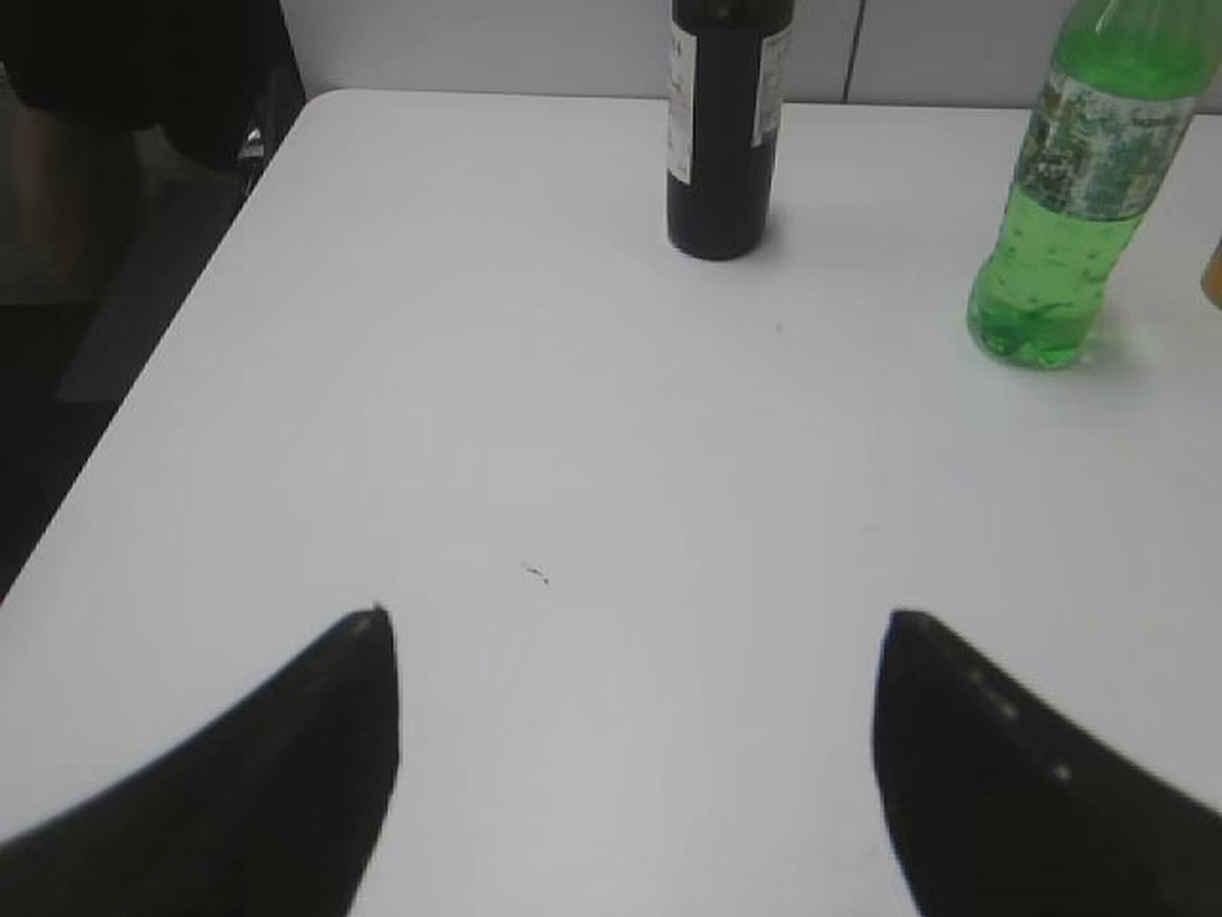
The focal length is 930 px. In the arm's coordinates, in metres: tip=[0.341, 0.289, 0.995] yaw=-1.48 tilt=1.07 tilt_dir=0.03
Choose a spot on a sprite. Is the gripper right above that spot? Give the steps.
Sprite: at (1083, 191)
Going straight down, the gripper lands: below the image
Offset right in the image ≈ 0.199 m
Offset up in the image ≈ 0.275 m
Image right, in the arm's axes = (cos(yaw), sin(yaw)) = (cos(-1.48), sin(-1.48)) = (0.091, -0.996)
Image up, in the arm's axes = (-sin(yaw), cos(yaw)) = (0.996, 0.091)
Move = offset right × image right + offset up × image up = 0.199 × (0.091, -0.996) + 0.275 × (0.996, 0.091) = (0.292, -0.173) m
Target = tip + move = (0.341, 0.289) + (0.292, -0.173) = (0.633, 0.116) m
Length of the move = √(0.292² + (-0.173)²) = 0.339 m
Lined up (within 0.02 m)? 0.339 ≥ 0.02, so no
